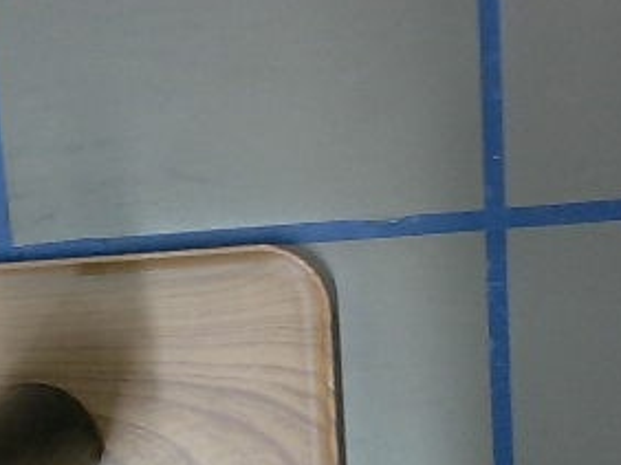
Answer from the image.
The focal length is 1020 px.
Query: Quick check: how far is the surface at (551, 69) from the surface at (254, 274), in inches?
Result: 6.7 inches
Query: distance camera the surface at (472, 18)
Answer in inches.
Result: 19.4 inches
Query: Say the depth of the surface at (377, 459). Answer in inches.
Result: 19.8 inches
